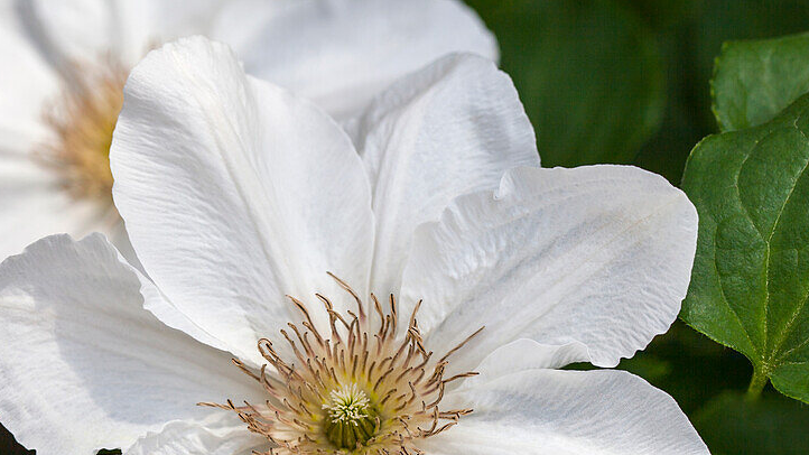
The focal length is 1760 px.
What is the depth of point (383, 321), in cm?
30.3
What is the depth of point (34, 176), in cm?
37.7
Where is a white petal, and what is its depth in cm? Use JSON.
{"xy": [234, 194], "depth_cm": 29.8}
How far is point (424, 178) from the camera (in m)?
0.30
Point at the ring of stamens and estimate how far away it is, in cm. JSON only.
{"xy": [343, 407], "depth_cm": 31.3}
